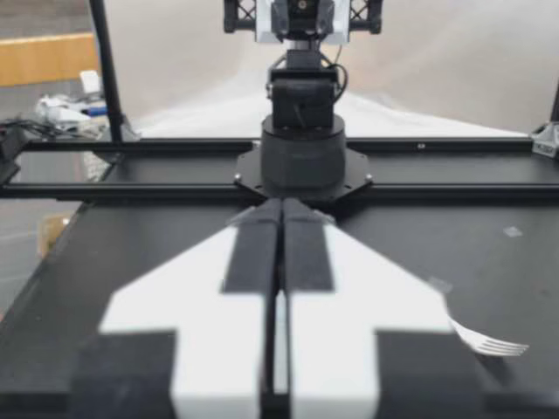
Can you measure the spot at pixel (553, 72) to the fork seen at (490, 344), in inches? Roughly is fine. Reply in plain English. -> That's roughly 28 in.
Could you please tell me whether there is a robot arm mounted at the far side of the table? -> Yes, a robot arm is mounted at the far side of the table.
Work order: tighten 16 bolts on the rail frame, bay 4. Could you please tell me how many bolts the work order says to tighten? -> The work order says to tighten 16 bolts.
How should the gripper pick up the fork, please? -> Please grasp it gently by its handle, keeping clear of the tines.
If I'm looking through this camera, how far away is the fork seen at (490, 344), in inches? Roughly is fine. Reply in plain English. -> Somewhere near 21 in.
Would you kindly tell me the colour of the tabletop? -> The tabletop is black.
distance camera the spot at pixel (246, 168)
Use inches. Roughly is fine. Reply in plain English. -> It's roughly 34 in from the lens.
